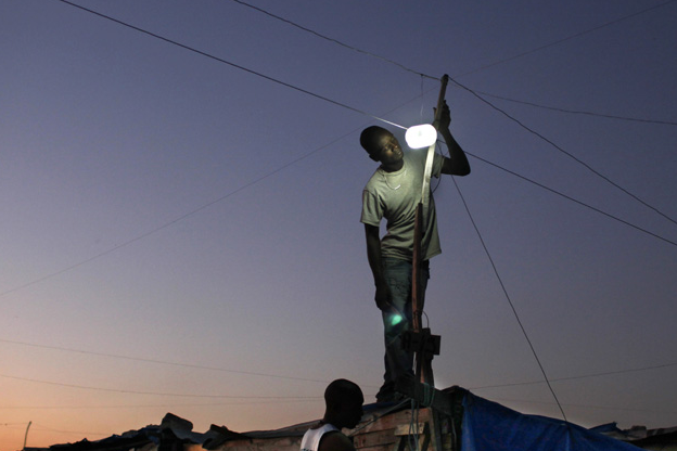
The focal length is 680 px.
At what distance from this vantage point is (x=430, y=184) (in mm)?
6536

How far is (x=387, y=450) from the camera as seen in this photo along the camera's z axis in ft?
19.2

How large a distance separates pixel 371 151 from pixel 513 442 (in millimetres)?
3402

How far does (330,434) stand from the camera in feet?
14.2

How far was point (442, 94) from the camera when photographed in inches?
264

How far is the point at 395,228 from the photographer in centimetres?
700

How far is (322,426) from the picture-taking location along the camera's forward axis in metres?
4.45

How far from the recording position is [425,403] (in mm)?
4840

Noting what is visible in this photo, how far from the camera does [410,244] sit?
268 inches

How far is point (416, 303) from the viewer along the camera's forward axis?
18.7 feet

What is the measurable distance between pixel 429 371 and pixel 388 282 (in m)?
1.62

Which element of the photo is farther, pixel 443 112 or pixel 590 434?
pixel 443 112

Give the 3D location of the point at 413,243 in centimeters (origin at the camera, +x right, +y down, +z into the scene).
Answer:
(69, 16, 611)

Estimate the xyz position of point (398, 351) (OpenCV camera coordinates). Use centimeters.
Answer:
(58, 121, 647)

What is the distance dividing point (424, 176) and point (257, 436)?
4515 mm

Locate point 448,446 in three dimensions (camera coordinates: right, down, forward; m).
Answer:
(0.82, 1.63, 4.98)

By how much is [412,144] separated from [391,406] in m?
2.33

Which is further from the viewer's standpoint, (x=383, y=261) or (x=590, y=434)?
(x=383, y=261)

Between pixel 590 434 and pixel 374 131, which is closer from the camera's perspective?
pixel 590 434

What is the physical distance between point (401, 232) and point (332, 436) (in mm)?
2986

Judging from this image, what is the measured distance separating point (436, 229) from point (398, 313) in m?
0.95
